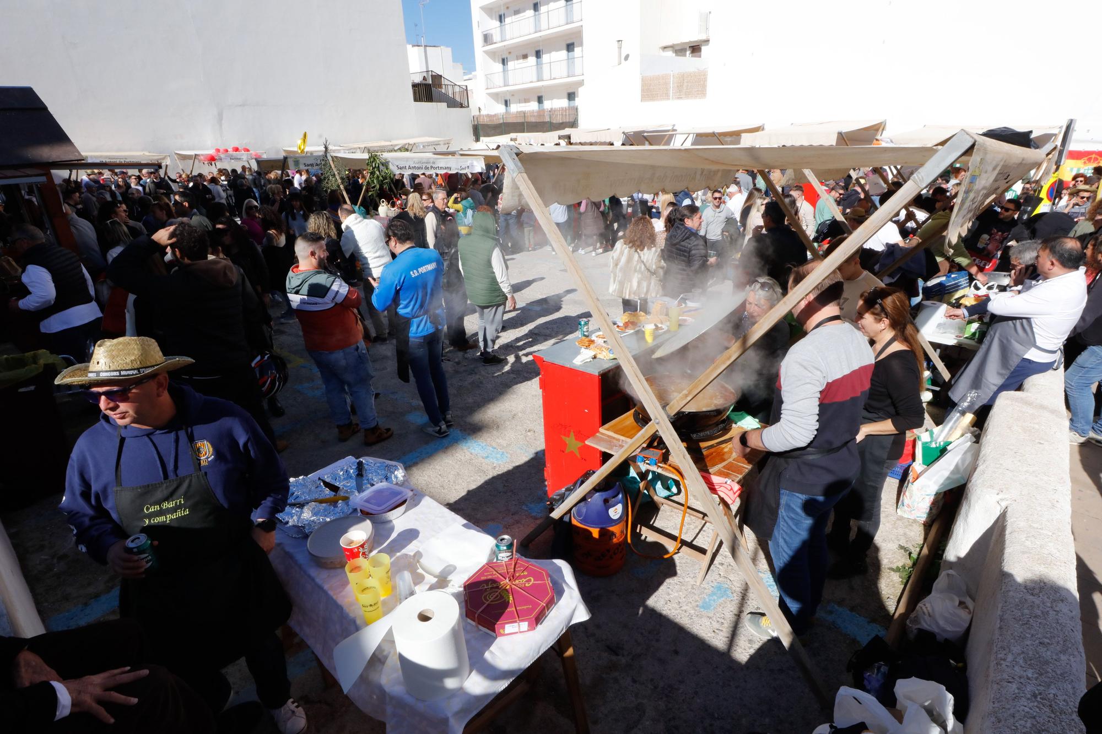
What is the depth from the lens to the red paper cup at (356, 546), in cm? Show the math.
Opposite edges: (350, 530), (350, 562)
True size across the line of sight: about 14.0 cm
Size in pixels = 562 - 530 = 32 px
Focal length: about 540 px
Distance = focal length * true size / size in pixels = 540 * 14.0 / 32 = 236.2 cm
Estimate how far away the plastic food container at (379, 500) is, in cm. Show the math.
Opposite edges: (353, 500), (409, 500)
True size across the line of sight: about 28.7 cm
Size in pixels = 409 - 353 = 56 px
Distance = focal length * true size / size in pixels = 540 * 28.7 / 56 = 276.8 cm
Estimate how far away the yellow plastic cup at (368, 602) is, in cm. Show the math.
Opposite edges: (359, 585), (375, 621)
True size across the line of sight: about 15.7 cm
Size in pixels = sqrt((375 - 359)^2 + (621 - 585)^2) = 39 px
Distance = focal length * true size / size in pixels = 540 * 15.7 / 39 = 217.4 cm
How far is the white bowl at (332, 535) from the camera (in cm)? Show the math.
Opposite edges: (307, 541), (373, 541)
True size across the line of sight: about 31.2 cm
Size in pixels = 373 - 307 = 66 px
Distance = focal length * true size / size in pixels = 540 * 31.2 / 66 = 255.3 cm
